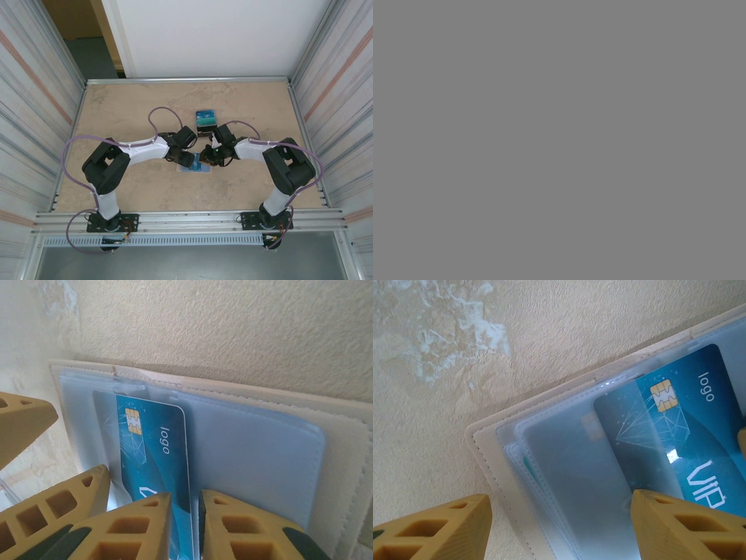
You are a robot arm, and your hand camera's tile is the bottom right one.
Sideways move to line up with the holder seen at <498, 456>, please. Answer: Left 2.7 centimeters.
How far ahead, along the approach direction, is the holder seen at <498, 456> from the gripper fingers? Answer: About 1.5 centimeters.
